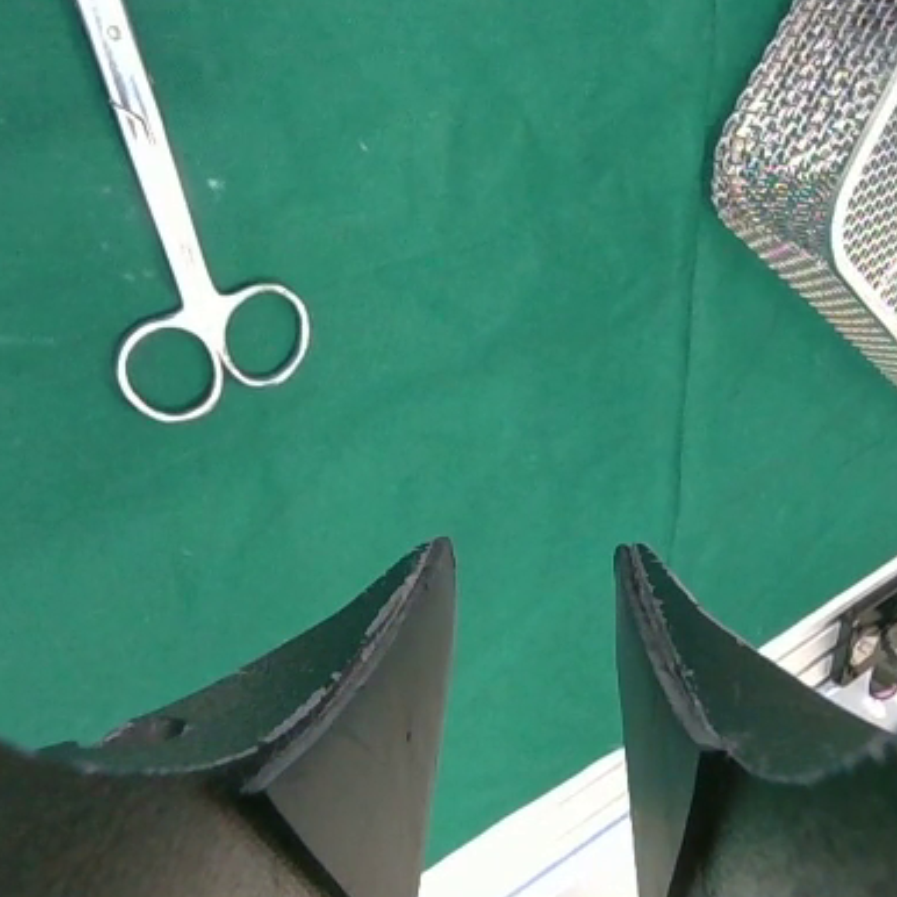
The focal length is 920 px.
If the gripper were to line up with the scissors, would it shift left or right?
left

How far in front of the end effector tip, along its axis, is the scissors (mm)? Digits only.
120

